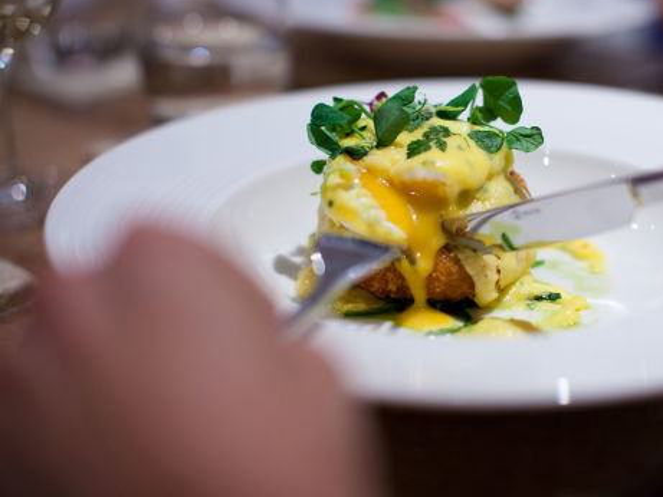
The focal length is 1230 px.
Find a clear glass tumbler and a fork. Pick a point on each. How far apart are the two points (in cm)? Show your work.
Clear glass tumbler: pixel (212, 30), depth ≈ 69.0 cm
Fork: pixel (335, 275), depth ≈ 41.4 cm
Gap across the image ≈ 15.2 cm
Depth gap = 69.0 − 41.4 = 27.6 cm
Straight-line distance = √(gap across the image² + depth gap²) = √(15.2² + 27.6²) = 31.5 cm
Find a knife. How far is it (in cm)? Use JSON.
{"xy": [596, 204], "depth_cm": 42.0}
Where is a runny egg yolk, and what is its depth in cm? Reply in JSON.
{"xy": [419, 243], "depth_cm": 45.3}
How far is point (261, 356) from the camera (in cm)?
31.3
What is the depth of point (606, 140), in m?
0.545
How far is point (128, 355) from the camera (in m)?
0.308
